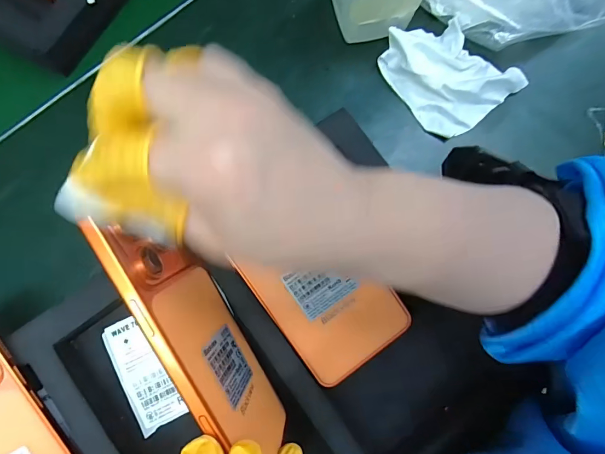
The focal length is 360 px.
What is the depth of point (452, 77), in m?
0.259
